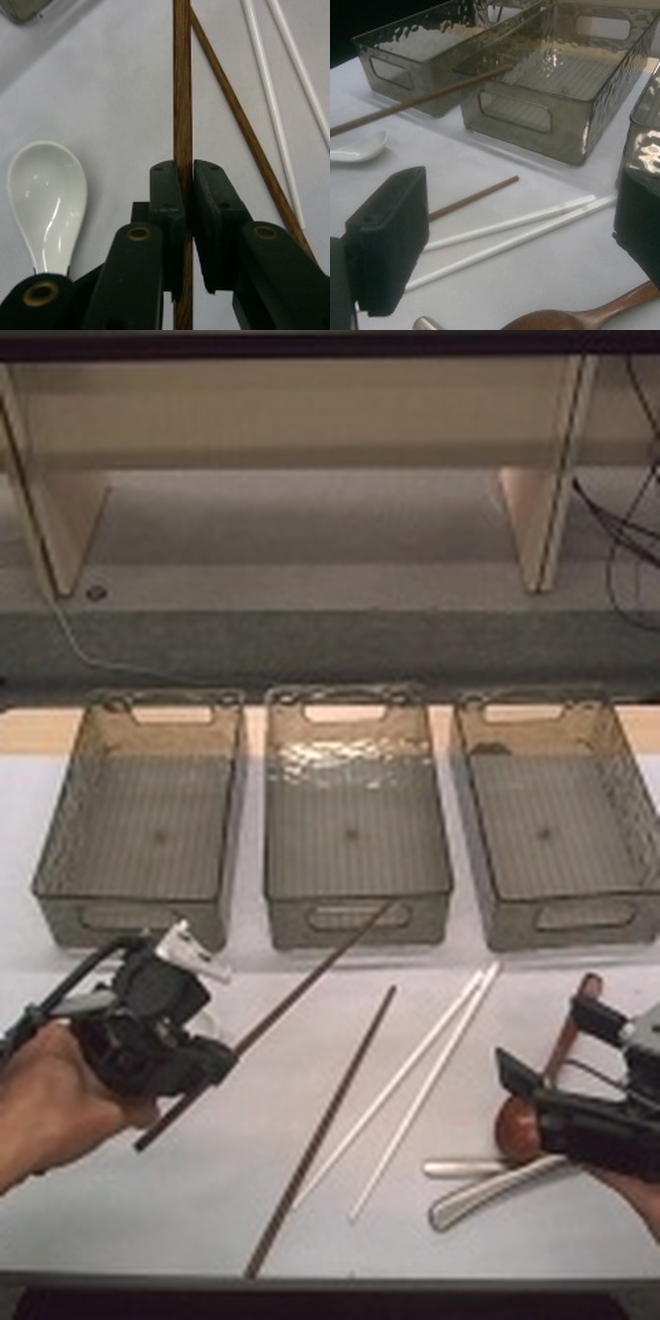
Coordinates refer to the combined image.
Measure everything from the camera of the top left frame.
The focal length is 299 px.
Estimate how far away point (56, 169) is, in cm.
17.2
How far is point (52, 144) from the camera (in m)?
0.159
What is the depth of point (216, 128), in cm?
19.2
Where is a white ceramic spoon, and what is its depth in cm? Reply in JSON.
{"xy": [47, 200], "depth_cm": 17.4}
